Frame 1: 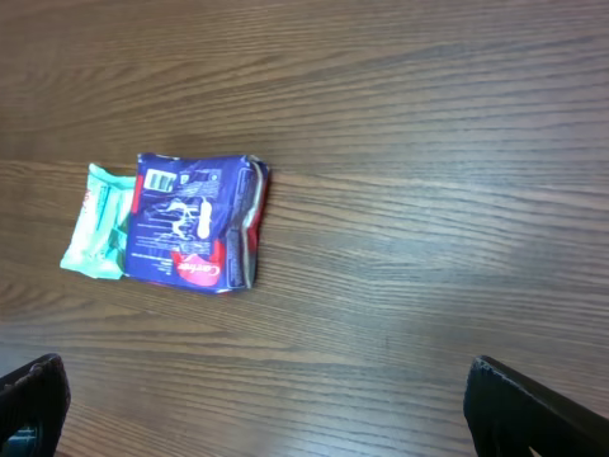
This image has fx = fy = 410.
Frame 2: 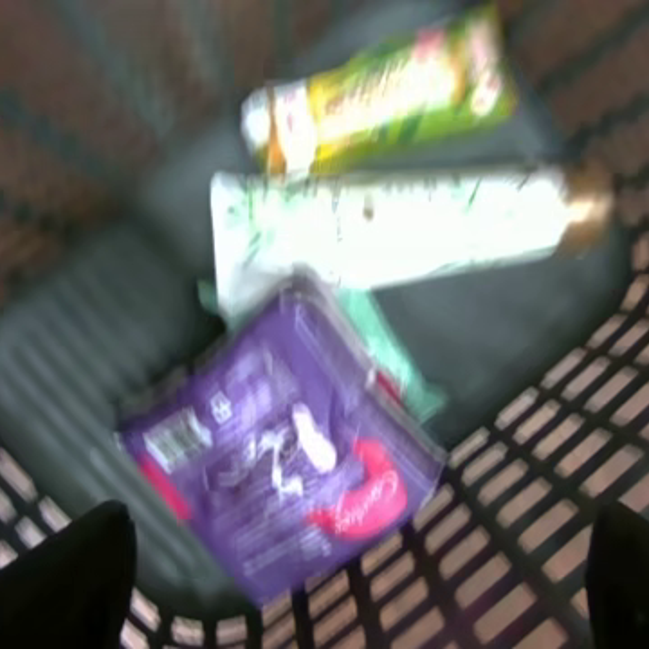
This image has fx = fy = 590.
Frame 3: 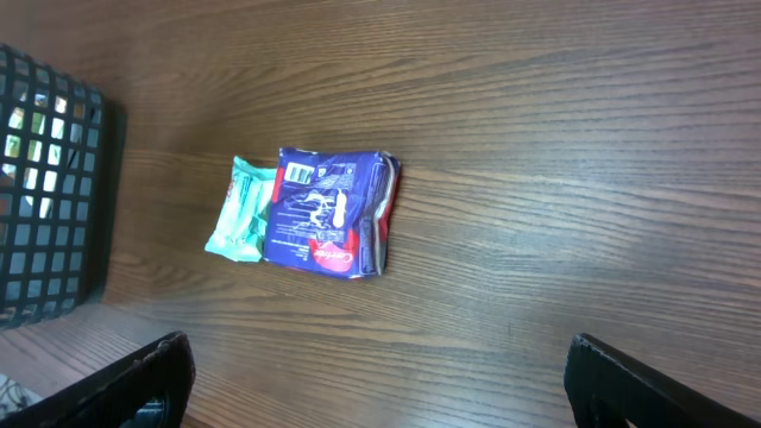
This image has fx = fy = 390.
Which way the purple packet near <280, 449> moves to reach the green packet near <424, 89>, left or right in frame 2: right.
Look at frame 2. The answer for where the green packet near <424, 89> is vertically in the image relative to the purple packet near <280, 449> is up.
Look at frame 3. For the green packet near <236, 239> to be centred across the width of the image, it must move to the right.
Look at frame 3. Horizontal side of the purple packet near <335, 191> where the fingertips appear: right
